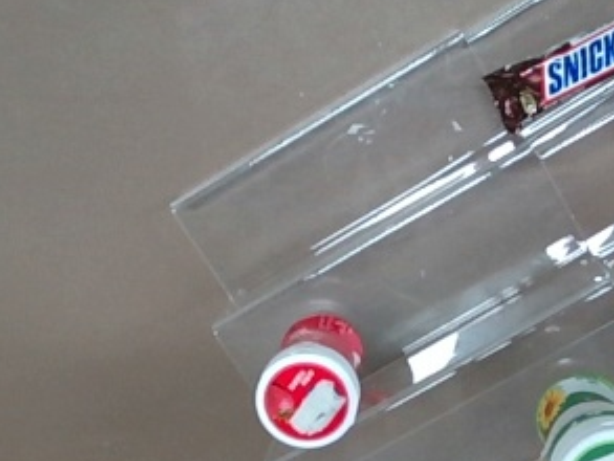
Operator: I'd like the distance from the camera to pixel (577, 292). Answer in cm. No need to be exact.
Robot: 53 cm
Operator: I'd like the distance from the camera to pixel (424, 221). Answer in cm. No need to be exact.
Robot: 56 cm
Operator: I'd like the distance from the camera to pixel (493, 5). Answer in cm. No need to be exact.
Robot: 53 cm
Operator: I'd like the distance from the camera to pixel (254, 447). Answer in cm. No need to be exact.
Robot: 61 cm
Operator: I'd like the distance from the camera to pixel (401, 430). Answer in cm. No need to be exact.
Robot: 52 cm
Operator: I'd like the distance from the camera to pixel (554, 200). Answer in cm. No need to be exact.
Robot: 55 cm
